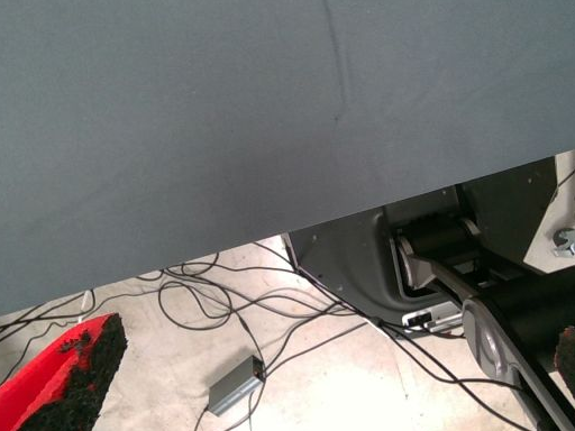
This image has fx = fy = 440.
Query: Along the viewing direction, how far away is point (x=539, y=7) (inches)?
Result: around 10.4 inches
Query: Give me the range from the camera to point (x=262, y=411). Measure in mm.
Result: around 1397 millimeters
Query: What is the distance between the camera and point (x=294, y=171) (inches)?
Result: around 11.4 inches
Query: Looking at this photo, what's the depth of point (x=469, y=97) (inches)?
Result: around 11.1 inches
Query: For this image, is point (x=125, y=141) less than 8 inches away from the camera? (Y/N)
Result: N
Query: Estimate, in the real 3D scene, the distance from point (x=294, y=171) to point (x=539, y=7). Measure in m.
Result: around 0.179 meters
